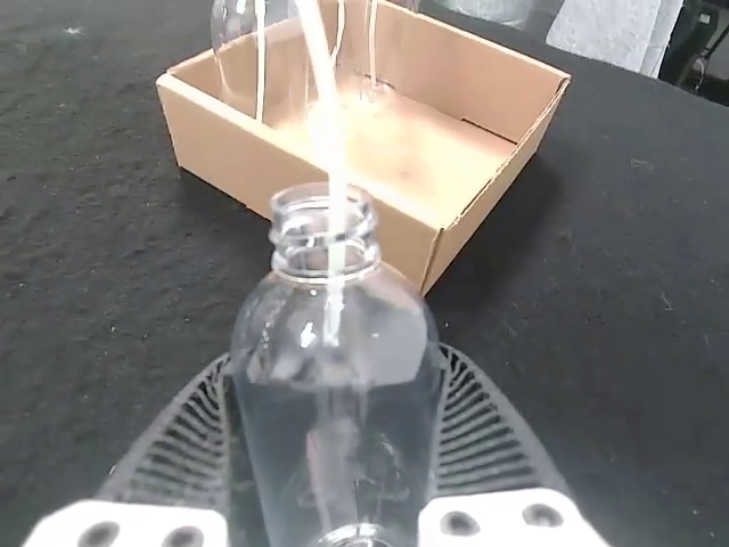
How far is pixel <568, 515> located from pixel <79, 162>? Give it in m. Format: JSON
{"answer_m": 0.279}
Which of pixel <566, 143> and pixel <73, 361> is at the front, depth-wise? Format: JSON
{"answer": "pixel <73, 361>"}
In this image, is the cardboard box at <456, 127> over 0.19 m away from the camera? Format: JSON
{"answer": true}
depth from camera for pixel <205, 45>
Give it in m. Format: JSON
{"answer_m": 0.357}
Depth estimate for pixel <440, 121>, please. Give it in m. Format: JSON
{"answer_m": 0.327}
